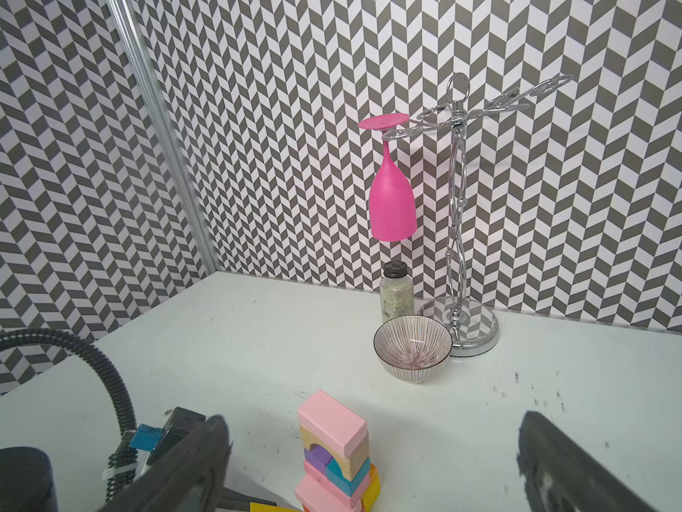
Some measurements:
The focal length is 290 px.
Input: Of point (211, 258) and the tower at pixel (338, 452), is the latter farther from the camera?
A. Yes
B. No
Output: B
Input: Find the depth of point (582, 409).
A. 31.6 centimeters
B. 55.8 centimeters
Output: A
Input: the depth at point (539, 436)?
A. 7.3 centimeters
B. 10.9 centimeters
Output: A
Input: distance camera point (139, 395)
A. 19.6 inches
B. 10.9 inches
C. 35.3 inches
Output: A
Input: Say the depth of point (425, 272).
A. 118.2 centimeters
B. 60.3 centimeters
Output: B
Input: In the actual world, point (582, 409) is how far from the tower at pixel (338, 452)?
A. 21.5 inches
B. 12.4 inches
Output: B
